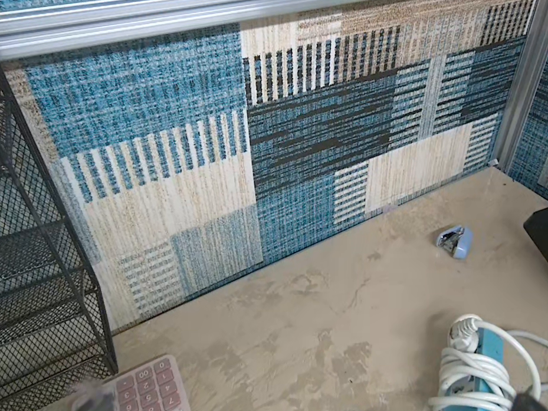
> Between pixel (425, 384) and pixel (130, 270), how far is it? (in inches)
15.1 inches
> What's the z-distance of pixel (233, 188) from the camera? (in inches)
21.4 inches
> Give me the range from the camera to pixel (55, 130). (in inches)
15.5 inches
> What distance is pixel (17, 66) from the camera at? (in inches)
13.7 inches
> Check whether the distance from the camera to pixel (196, 317) exceeds 40 inches. True or false?
false
> What is the depth value of pixel (247, 384)? (in inches)
19.4 inches
> Does pixel (425, 384) lie beyond 9 inches of the camera? True or false?
true
